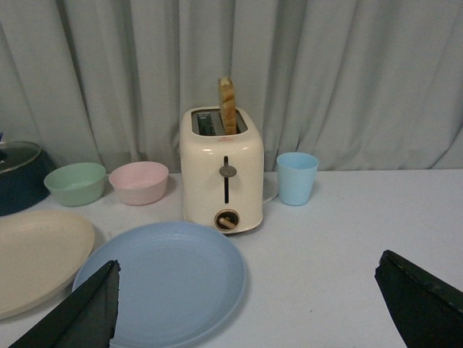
The alignment correction needed for the blue plate at pixel (183, 272) in the end effector's frame is 4.7 centimetres to the left and 26.2 centimetres down.
Only counting the approach direction, the blue plate at pixel (183, 272) is forward of the fingertip plane by 26.1 centimetres.
